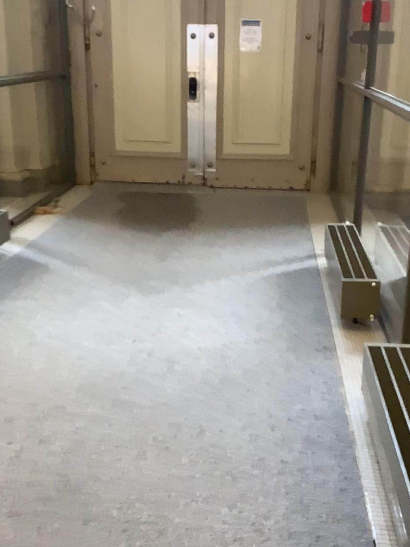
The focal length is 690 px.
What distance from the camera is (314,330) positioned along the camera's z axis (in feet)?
11.9

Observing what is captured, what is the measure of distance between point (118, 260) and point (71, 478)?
2417 millimetres

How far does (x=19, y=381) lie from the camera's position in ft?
10.0

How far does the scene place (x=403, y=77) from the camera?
426 centimetres

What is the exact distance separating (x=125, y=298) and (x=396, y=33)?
97.8 inches

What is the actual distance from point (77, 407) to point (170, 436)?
17.5 inches

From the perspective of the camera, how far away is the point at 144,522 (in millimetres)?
2171

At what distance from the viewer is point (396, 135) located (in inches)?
179

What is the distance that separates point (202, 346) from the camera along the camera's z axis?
11.2 ft

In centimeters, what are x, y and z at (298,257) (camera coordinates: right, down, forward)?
(65, -11, 476)

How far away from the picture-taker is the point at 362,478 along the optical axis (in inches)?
93.5

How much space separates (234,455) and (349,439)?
46 centimetres

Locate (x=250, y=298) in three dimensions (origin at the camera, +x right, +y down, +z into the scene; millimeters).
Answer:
(265, 148, 4027)

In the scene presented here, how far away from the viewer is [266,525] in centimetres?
216

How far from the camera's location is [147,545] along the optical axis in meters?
2.07

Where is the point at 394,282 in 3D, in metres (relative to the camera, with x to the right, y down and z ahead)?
(0.99, 0.05, 3.58)
